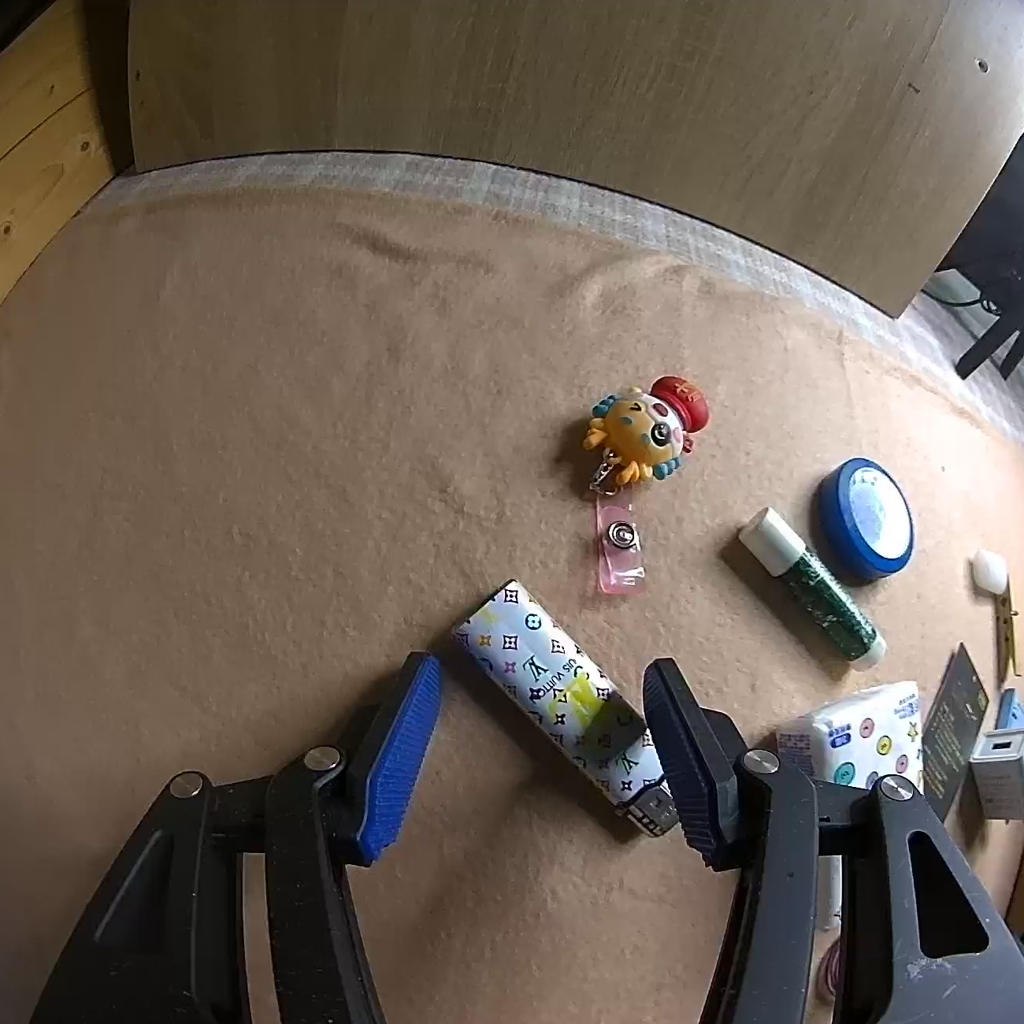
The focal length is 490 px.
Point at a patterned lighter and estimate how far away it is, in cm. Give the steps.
Position in the image: (510, 634)
Edge pixels: (551, 739), (612, 682)
Size in the image = √((612 − 551)² + (739 − 682)²) = 83 px
Real size ≈ 2.1 cm
Distance from the camera = focal length × real size ÷ size in the image = 490 × 2.1 ÷ 83 = 12.4 cm
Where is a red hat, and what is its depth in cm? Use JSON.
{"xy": [677, 392], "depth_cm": 15.3}
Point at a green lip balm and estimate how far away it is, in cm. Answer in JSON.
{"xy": [773, 542], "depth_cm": 14.3}
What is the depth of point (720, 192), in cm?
20.7
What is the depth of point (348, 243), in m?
0.167
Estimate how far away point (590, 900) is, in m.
0.109
